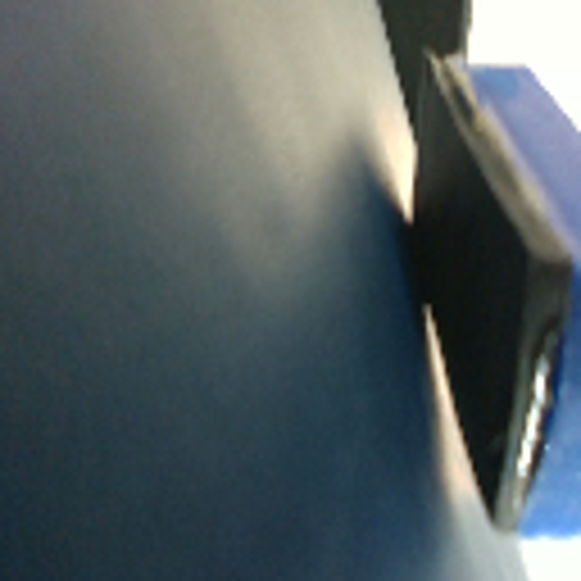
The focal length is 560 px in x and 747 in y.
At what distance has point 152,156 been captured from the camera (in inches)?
1.90
